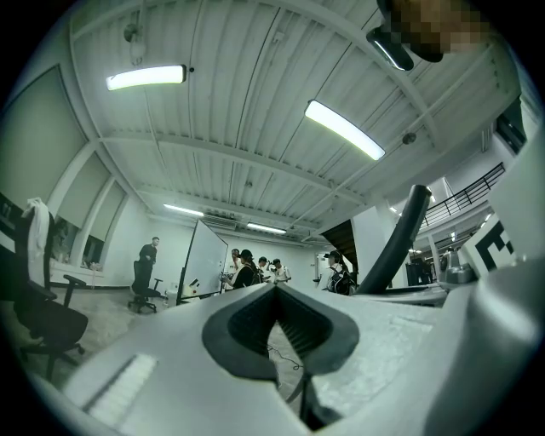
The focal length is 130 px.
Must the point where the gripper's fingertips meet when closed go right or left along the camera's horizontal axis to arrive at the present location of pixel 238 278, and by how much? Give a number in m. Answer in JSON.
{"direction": "left", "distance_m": 0.495}

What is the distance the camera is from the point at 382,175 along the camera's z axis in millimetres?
1891

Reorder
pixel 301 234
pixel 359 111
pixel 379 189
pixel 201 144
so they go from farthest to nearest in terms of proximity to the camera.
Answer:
pixel 301 234
pixel 379 189
pixel 201 144
pixel 359 111

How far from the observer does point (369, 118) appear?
3.708ft

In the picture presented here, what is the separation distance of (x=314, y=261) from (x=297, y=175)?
358.8cm

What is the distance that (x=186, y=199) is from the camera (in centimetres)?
276.9

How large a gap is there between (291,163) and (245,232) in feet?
8.861

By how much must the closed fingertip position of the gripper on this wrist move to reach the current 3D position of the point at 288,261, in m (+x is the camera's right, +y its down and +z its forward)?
(0.477, 1.412, 4.041)

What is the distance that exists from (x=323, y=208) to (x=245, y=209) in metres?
1.945

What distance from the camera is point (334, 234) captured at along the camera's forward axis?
365.6 centimetres

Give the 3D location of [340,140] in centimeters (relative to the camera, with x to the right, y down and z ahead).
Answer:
(91.6, -106.7, 150.3)

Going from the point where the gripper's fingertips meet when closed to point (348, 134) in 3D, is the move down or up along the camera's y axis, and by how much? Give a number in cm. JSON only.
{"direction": "up", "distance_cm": 95.6}

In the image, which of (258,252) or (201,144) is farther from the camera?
(258,252)

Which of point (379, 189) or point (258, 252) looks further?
point (258, 252)

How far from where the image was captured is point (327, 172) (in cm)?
205.2

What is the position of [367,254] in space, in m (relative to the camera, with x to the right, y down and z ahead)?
(2.098, 0.810, 2.455)

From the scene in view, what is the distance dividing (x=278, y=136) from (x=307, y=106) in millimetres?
672

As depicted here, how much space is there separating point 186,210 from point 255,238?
2117mm

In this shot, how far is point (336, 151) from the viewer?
5.449ft

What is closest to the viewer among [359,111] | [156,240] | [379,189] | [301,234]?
[359,111]

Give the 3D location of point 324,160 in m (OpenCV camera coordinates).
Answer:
(0.787, -0.905, 1.842)

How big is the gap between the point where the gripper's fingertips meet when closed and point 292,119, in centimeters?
177.1

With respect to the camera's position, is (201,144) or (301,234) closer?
(201,144)

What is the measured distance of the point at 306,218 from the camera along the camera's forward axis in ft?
11.833

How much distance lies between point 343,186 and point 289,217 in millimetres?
1697

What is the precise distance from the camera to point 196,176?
230.4 centimetres

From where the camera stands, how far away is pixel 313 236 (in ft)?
12.903
